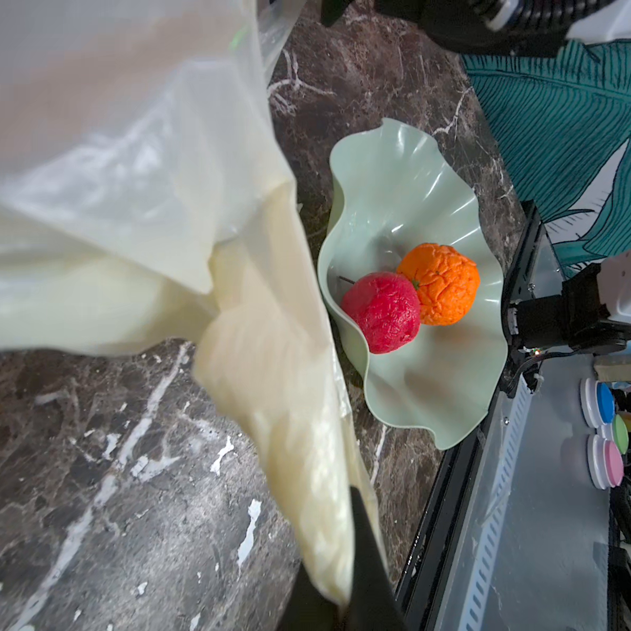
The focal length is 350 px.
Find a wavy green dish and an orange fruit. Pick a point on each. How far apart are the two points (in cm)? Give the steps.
Wavy green dish: at (404, 202), depth ≈ 31.9 cm
Orange fruit: at (443, 274), depth ≈ 27.9 cm
Difference in the image plane ≈ 6.8 cm
Depth difference = 31.9 - 27.9 = 4.0 cm
Straight-line distance = sqrt(difference in the image plane^2 + depth difference^2) = sqrt(6.8^2 + 4.0^2) = 7.9 cm
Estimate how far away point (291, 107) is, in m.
0.279
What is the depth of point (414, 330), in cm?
25.3
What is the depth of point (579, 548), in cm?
53.0
